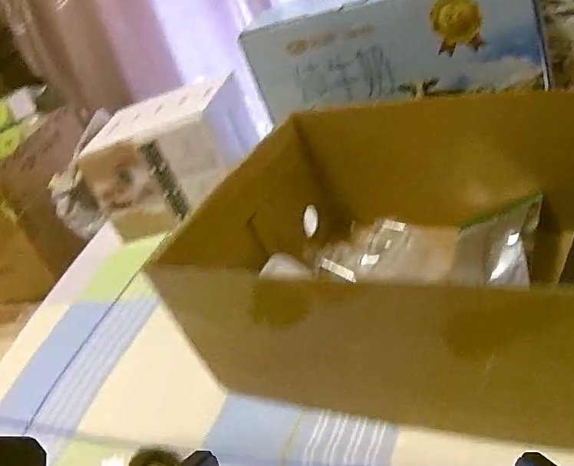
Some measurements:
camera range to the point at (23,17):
179 cm
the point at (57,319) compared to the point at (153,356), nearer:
The point at (153,356)
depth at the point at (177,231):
40 cm
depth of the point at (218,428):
41 cm
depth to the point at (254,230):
46 cm
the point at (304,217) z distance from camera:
52 cm
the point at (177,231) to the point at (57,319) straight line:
32 cm
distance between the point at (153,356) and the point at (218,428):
13 cm
